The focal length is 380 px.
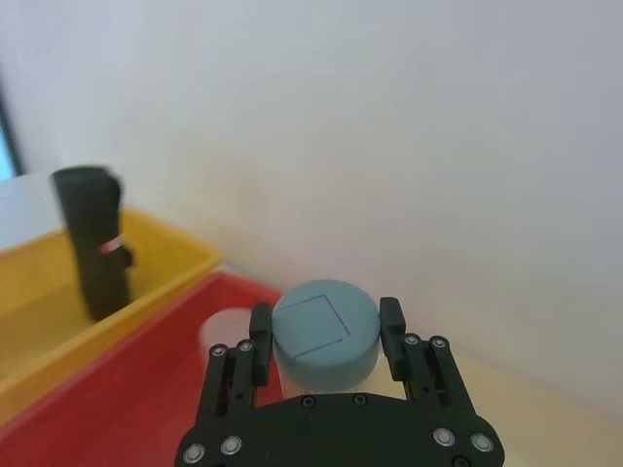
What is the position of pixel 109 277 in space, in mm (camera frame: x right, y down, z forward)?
(-197, 43, 368)

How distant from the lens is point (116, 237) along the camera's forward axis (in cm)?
35.9

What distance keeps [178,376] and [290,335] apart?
0.228 m

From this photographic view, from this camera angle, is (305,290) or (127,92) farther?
(127,92)

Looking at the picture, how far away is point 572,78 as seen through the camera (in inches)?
9.30

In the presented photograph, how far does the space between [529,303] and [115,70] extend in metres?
0.529

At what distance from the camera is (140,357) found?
1.009 feet

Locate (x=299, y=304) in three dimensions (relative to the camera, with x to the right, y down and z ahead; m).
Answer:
(-0.006, 0.031, 0.171)

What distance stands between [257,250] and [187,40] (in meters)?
0.241

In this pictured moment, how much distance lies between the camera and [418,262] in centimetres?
35.5

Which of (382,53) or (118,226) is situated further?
(118,226)

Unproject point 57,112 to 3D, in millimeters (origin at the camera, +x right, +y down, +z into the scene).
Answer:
(-404, -192, 599)

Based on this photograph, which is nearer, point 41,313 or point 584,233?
point 584,233

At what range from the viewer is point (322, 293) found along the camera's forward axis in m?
0.175

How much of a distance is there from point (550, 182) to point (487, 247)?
0.070 m

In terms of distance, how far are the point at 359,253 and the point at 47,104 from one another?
57.1 cm

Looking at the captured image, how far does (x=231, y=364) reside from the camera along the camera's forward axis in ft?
0.469

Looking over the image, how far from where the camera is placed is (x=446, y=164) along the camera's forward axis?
0.999 ft

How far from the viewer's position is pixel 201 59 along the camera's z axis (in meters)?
0.397

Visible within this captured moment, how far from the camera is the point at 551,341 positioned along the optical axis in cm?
31.3

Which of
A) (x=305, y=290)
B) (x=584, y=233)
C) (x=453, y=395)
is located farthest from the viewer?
(x=584, y=233)

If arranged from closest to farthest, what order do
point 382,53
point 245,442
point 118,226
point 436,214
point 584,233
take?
1. point 245,442
2. point 584,233
3. point 382,53
4. point 436,214
5. point 118,226

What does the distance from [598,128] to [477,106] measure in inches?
2.96
